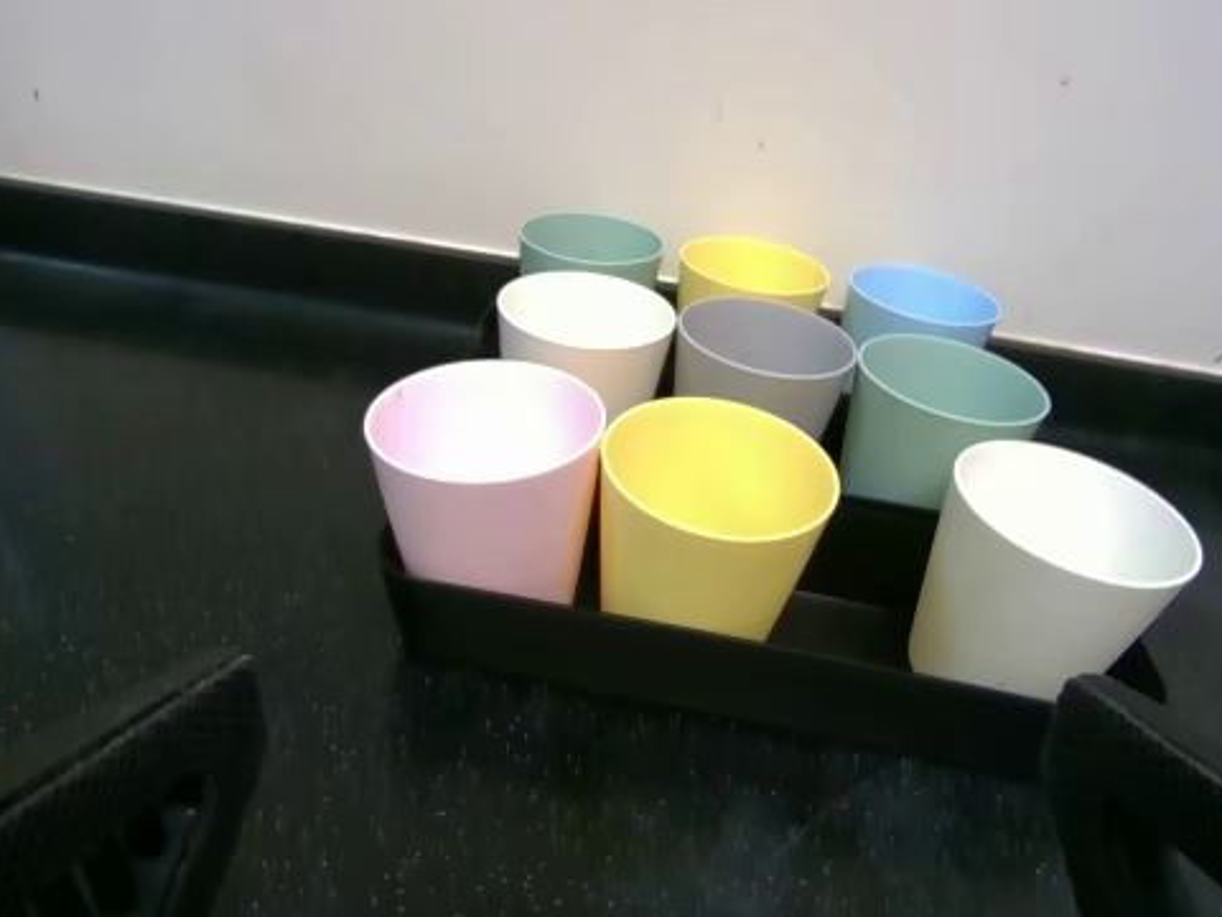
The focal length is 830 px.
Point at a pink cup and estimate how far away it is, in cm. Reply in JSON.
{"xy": [484, 429], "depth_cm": 29.5}
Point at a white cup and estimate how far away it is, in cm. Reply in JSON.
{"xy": [1027, 620], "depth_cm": 24.6}
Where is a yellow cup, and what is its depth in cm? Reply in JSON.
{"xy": [721, 480], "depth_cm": 30.2}
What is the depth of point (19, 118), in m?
0.515
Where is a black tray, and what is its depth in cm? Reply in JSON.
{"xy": [823, 683], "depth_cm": 26.3}
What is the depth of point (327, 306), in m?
0.527
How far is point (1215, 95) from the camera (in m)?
0.411
